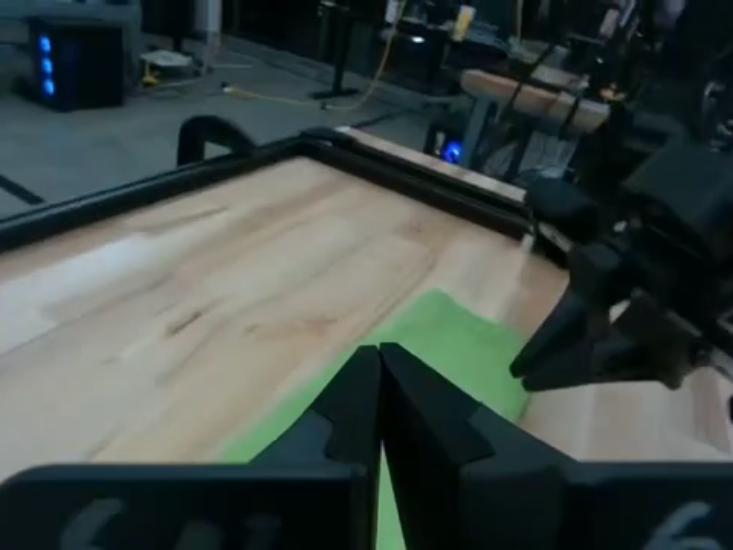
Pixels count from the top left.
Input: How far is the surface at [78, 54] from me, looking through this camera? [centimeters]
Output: 280.5 centimeters.
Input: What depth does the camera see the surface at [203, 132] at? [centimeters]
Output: 56.5 centimeters.
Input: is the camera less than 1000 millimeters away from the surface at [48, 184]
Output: Nope.
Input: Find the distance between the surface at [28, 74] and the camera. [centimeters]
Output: 294.4 centimeters.
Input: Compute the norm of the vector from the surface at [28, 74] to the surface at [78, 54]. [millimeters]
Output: 443 millimeters.
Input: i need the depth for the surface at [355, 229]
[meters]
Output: 0.506 meters.
